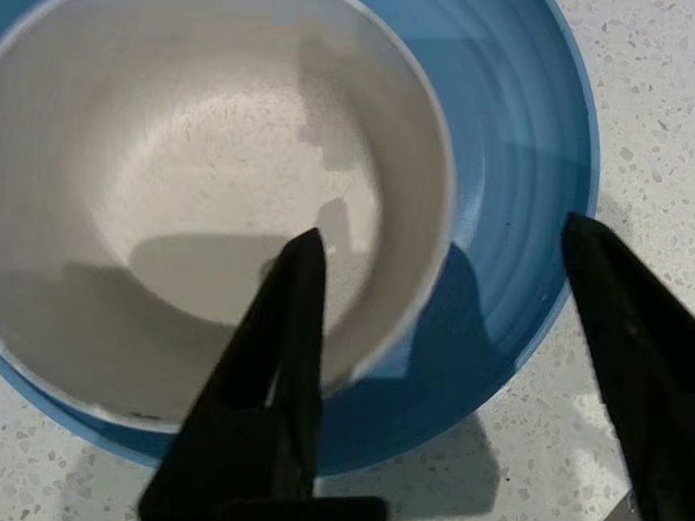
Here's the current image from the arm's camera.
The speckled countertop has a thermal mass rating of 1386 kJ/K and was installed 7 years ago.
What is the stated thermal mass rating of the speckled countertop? 1386 kJ/K
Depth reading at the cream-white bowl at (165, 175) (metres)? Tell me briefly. Roughly 0.193 m.
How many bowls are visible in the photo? There is one bowl visible.
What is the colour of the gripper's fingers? Black
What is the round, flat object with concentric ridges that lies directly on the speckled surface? A plate
